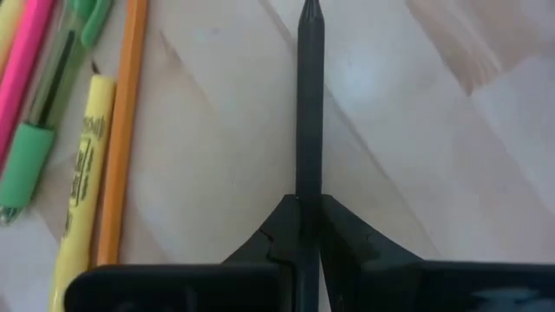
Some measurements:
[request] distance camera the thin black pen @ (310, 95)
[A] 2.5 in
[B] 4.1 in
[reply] B
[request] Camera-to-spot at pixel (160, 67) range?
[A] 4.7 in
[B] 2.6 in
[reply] A
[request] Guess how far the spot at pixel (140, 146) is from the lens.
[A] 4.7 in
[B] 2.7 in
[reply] A
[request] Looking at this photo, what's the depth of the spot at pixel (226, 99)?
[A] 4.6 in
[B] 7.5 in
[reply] A
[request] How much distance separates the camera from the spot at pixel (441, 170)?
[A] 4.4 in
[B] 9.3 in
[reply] A
